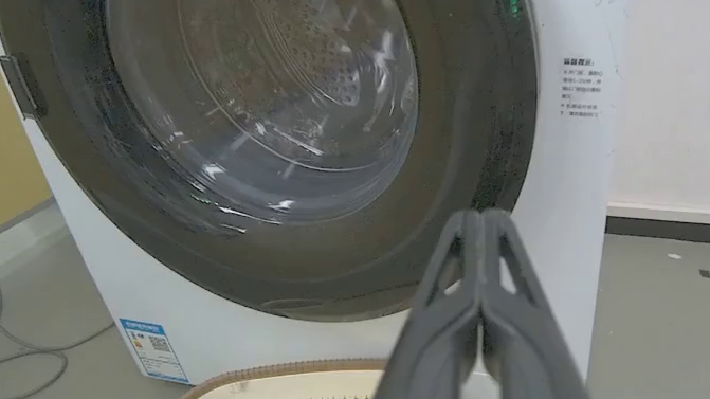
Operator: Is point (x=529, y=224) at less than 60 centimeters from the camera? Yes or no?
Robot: Yes.
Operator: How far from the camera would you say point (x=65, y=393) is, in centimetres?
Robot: 85.9 centimeters.
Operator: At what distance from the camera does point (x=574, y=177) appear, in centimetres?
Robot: 40.2 centimeters.
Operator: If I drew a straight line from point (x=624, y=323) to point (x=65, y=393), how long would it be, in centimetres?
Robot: 85.8 centimeters.
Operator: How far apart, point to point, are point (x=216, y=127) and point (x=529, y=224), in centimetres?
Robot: 34.8 centimeters.
